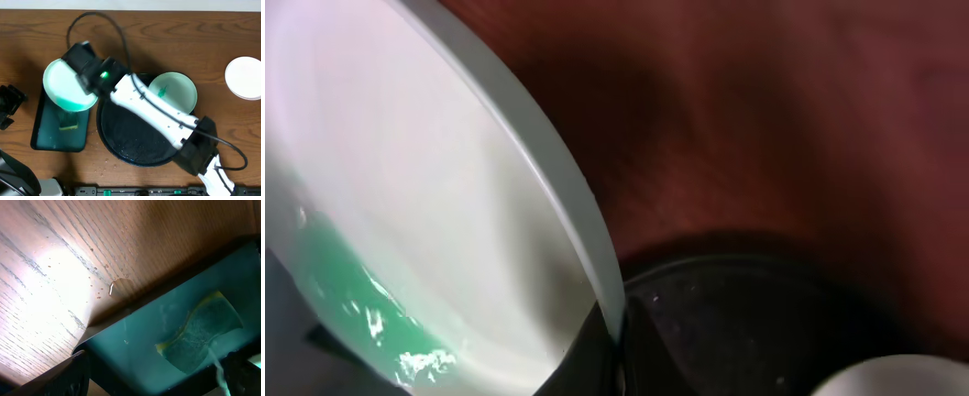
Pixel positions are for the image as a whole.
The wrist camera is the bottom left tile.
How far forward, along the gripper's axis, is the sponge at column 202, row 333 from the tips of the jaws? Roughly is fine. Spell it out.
five inches
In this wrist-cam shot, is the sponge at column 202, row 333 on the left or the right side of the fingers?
right
